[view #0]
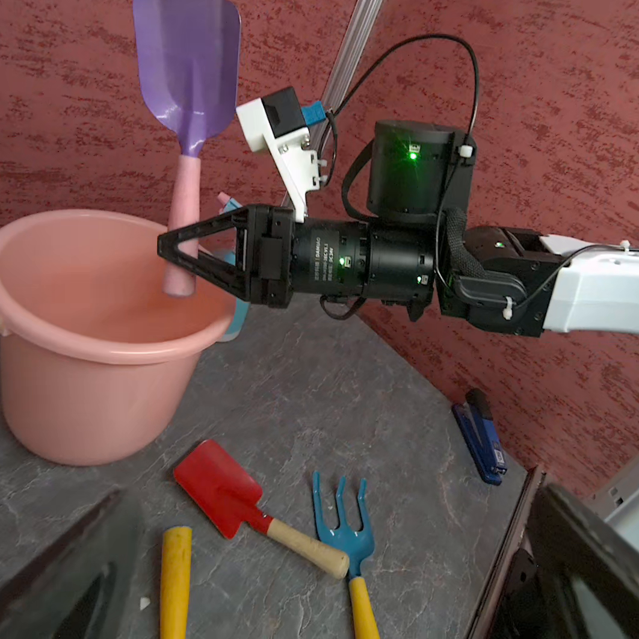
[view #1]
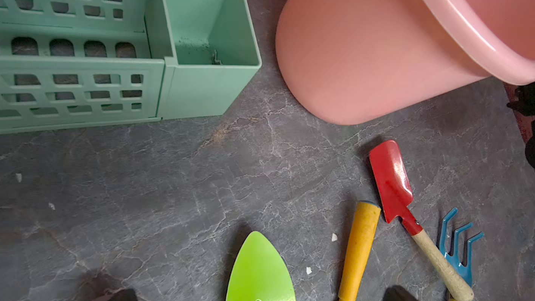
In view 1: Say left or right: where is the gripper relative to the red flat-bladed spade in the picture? Left.
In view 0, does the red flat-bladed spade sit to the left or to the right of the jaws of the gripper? Left.
